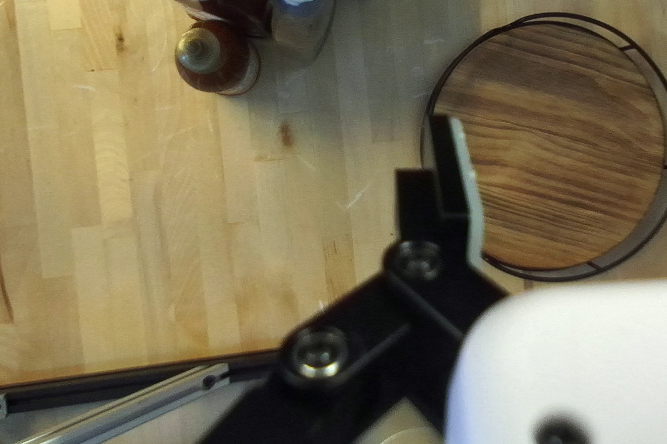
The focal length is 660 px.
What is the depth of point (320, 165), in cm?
61.7
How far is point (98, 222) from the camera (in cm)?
60.1
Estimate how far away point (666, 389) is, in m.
0.068
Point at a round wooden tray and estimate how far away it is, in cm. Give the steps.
Pixel: (547, 92)
Endpoints: (519, 22), (612, 265)
Size in pixels = sqrt((612 - 519)^2 + (265 - 22)^2) = 260 px
True size: about 24.9 cm
Distance = focal length * true size / size in pixels = 660 * 24.9 / 260 = 63.2 cm
